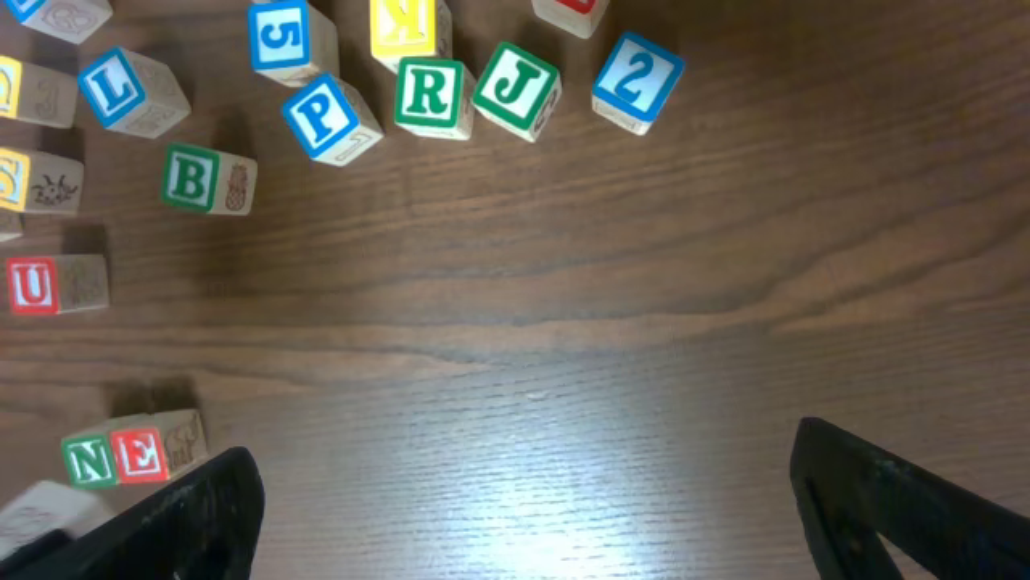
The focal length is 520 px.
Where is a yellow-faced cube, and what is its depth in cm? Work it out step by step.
Pixel: (412, 26)
Edge pixels: (370, 36), (451, 36)
Size in pixels = 451 − 370 = 81 px
True size ≈ 3.7 cm
Distance from the camera = focal length × true size ÷ size in pixels = 520 × 3.7 ÷ 81 = 23.8 cm
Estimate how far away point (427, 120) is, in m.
0.234
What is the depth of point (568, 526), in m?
0.276
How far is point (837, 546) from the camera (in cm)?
8.3
